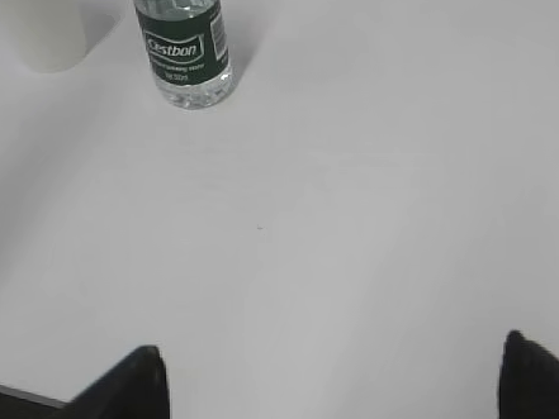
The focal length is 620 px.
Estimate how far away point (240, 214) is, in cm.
41.7
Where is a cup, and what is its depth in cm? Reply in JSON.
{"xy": [41, 25], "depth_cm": 46.0}
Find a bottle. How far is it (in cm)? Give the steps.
Location: (183, 38)
Endpoints: (145, 45), (225, 28)
Size in the image = √((225 - 145)² + (45 - 28)²) = 82 px
Actual size ≈ 5.6 cm
Distance from the camera = focal length × actual size / size in the image = 620 × 5.6 / 82 = 42.3 cm
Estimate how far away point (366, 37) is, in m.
0.52
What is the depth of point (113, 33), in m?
0.52
